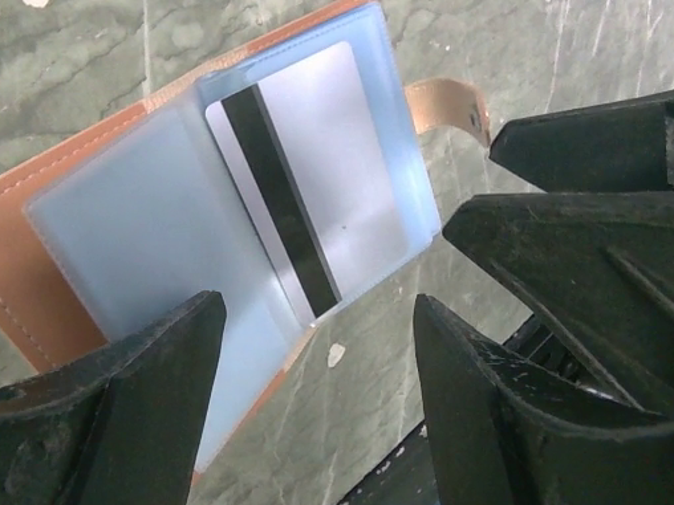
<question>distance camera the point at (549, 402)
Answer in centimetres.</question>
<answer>7.6cm</answer>
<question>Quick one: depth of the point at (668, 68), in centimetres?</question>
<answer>39.3cm</answer>
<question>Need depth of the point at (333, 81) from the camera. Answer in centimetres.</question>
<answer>16.8cm</answer>
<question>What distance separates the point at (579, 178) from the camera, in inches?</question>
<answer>6.4in</answer>
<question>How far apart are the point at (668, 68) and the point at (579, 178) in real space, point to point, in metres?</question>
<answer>0.313m</answer>
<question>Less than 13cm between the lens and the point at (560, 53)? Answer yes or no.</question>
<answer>no</answer>
